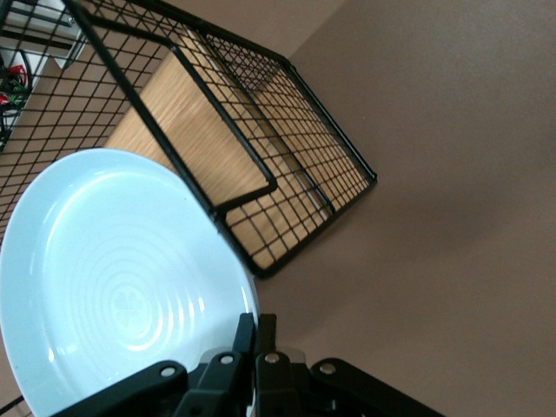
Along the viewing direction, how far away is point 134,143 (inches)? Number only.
9.7
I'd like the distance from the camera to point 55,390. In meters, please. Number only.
0.190
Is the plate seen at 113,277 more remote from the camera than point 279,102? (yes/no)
No.
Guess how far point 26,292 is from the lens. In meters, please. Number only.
0.189
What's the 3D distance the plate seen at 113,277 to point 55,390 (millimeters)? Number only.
77
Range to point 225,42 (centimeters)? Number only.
24.4
